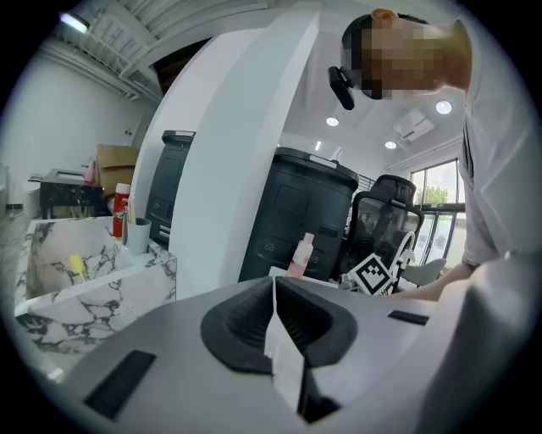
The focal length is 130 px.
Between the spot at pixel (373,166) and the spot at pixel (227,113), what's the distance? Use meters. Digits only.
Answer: 7.005
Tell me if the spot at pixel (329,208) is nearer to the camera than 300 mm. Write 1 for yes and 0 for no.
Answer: 0
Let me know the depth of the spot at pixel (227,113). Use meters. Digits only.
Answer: 0.311
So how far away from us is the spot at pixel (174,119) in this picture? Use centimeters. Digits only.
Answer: 74.9
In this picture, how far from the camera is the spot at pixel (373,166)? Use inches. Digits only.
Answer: 190.6
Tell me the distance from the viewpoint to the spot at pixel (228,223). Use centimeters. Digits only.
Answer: 32.3
